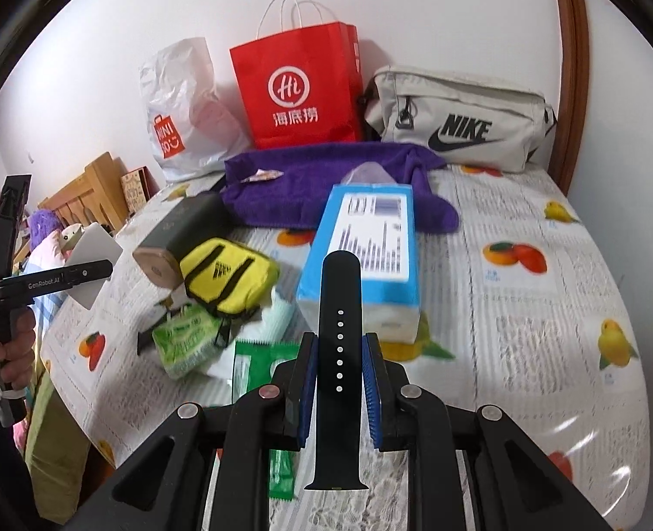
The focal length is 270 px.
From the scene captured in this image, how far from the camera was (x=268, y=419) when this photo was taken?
67mm

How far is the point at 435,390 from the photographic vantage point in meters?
0.173

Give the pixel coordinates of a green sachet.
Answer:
(252, 368)

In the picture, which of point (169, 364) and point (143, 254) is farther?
point (143, 254)

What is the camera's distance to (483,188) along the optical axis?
36.2 centimetres

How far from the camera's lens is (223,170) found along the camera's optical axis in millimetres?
547

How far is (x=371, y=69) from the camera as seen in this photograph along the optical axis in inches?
18.14

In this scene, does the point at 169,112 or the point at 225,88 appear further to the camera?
the point at 225,88

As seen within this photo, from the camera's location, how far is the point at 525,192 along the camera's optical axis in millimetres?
344

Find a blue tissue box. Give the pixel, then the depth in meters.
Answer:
(369, 255), 0.204 meters

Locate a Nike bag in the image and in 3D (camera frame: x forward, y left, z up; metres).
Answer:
[460,117], at (0.364, -0.225, 0.257)

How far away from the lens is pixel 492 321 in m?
0.204

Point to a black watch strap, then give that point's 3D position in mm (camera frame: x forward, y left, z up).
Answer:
(339, 346), at (108, -5, -34)

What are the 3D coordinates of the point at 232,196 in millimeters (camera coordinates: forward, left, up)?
(427, 162, 118)

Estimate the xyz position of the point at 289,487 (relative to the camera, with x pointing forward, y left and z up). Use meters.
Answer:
(0.138, 0.029, -0.155)

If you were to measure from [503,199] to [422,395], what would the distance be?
387mm

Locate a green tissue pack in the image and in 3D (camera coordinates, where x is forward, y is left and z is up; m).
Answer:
(187, 342), at (0.205, 0.123, -0.066)

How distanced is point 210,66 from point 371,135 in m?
0.387

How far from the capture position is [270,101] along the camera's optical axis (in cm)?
45.3

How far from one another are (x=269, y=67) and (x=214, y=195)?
29.4 centimetres

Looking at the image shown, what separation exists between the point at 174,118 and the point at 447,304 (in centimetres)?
57.9

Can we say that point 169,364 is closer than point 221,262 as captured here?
Yes
